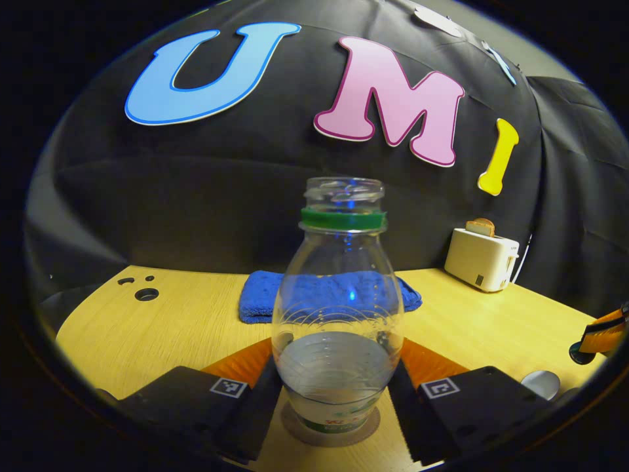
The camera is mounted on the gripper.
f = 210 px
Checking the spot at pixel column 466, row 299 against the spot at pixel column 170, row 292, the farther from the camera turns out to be the spot at pixel column 466, row 299.
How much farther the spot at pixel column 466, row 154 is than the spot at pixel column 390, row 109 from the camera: 71 mm.
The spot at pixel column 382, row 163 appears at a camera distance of 402 mm.
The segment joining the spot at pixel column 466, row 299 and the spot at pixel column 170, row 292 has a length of 704 mm.
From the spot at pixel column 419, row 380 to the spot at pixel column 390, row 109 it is 493 mm.
